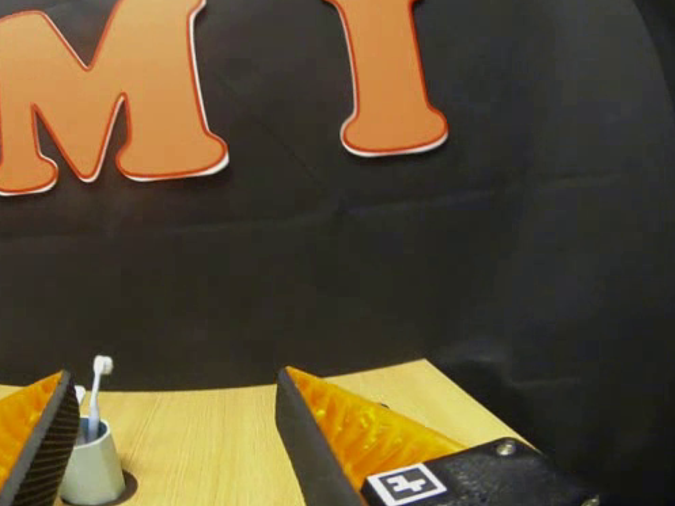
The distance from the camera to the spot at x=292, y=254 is 23.2 in.
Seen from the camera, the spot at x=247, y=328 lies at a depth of 24.1 in.
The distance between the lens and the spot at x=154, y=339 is 23.4 in.
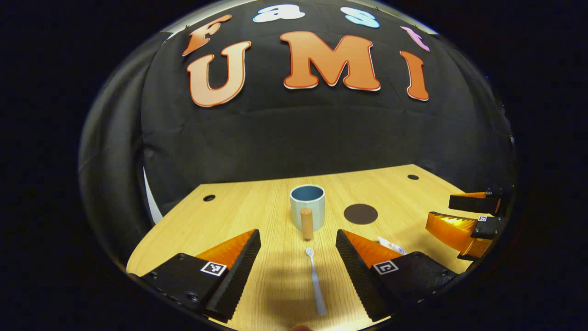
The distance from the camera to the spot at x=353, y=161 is 21.8 in.
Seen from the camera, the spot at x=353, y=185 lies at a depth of 18.4 in.
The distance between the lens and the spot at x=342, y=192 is 17.2 in.
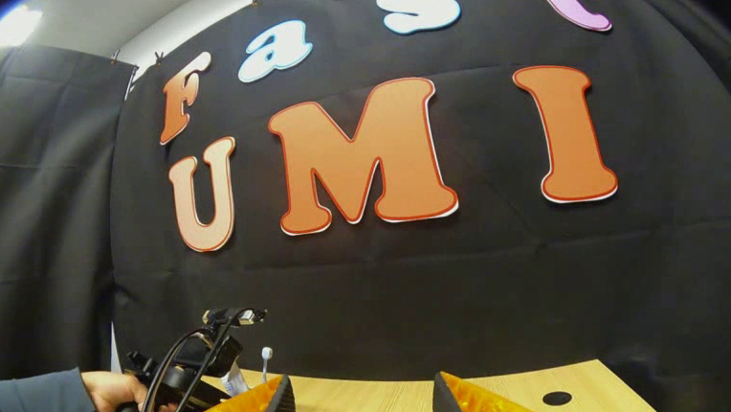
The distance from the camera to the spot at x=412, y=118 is 21.9 in.
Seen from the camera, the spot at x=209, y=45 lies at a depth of 34.0 in.
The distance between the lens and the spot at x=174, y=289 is 30.8 in.
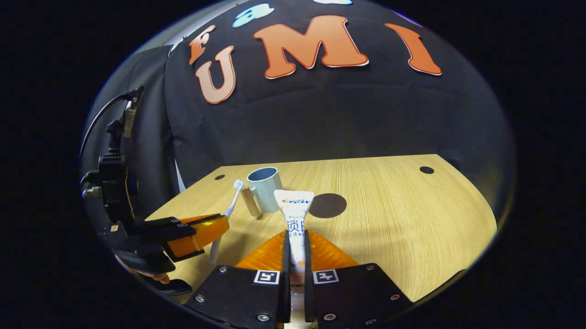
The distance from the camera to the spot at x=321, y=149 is 21.7 in.
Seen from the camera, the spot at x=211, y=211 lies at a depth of 14.8 in.
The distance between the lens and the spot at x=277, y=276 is 2.4 in.
